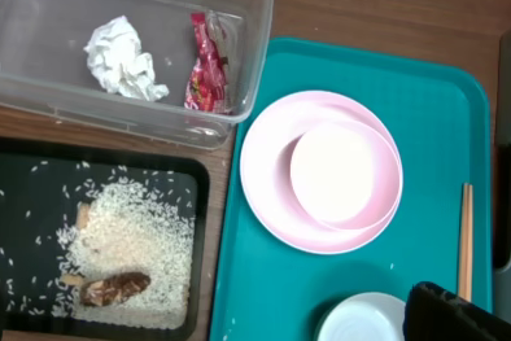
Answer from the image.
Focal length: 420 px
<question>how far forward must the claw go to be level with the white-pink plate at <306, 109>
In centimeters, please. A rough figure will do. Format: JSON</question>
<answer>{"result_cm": 39}</answer>
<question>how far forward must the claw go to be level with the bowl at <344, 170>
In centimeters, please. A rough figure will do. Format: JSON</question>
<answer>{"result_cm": 35}</answer>
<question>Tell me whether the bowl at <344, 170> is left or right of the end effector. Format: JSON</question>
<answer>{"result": "right"}</answer>
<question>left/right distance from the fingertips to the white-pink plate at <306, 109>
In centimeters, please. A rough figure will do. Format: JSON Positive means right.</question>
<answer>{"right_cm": 12}</answer>
